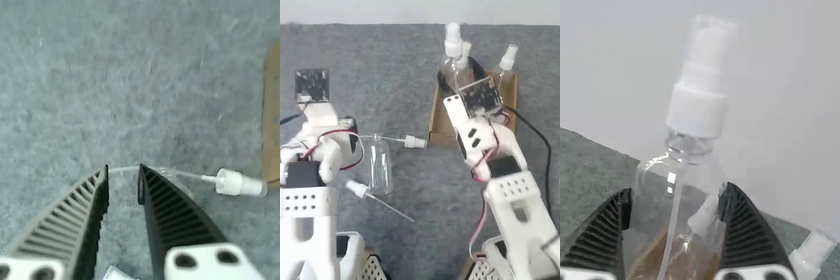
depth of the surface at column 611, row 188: 36.9 cm
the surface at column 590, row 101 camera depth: 43.9 cm
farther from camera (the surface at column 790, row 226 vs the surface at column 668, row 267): the surface at column 790, row 226
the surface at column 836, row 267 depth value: 37.0 cm
